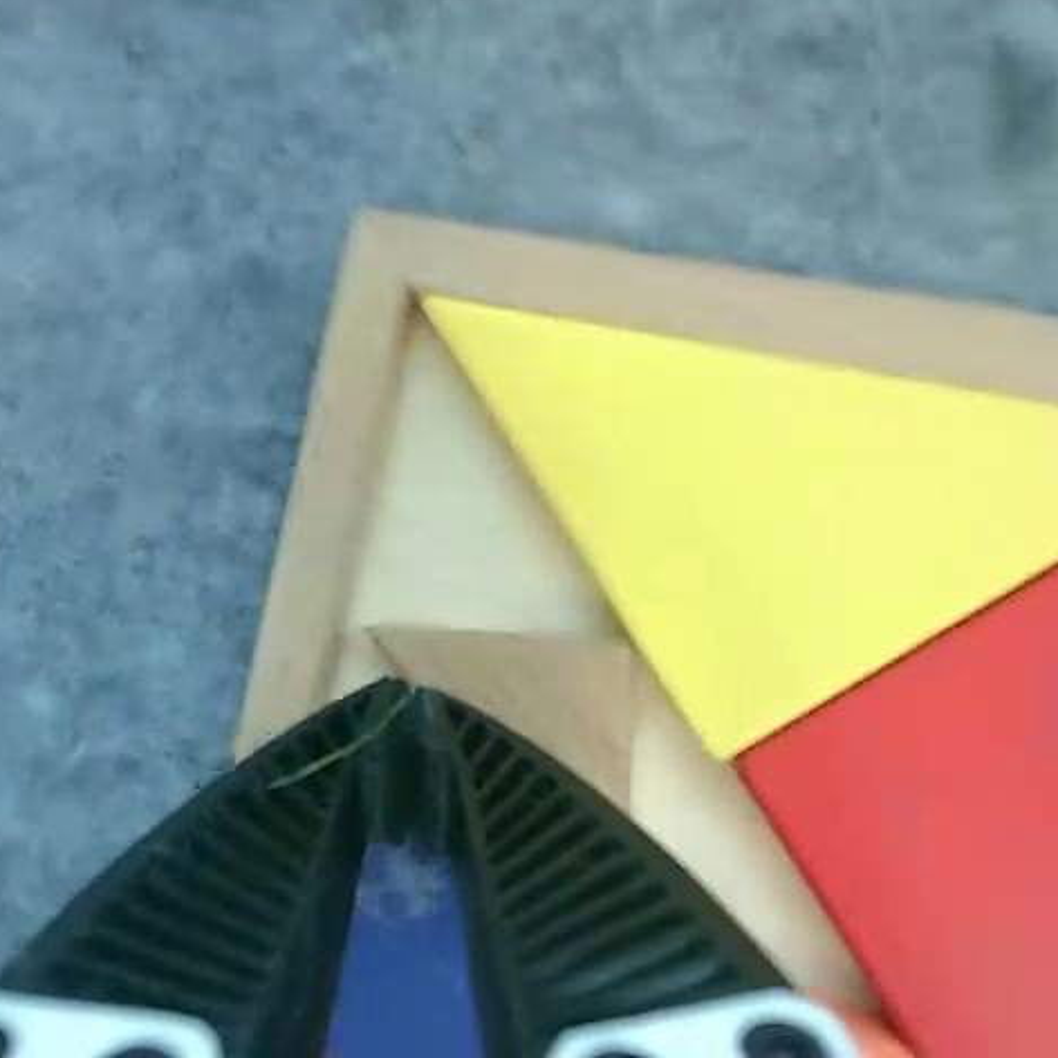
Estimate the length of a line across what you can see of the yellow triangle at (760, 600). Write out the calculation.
Physical size ~ 4.8 cm
Opposite edges: (733, 756), (802, 361)
Apparent size = sqrt((802 - 733)**2 + (756 - 361)**2) = 401 px
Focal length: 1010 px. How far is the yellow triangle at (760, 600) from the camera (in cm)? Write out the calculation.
Distance = focal length * physical size / apparent size = 1010 * 4.8 / 401 = 12.1 cm
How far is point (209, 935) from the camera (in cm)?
8.5
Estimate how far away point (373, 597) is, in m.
0.136
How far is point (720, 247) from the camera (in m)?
0.133
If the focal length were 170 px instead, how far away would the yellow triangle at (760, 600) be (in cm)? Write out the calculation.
Distance = focal length * physical size / apparent size = 170 * 4.8 / 401 = 2.0 cm
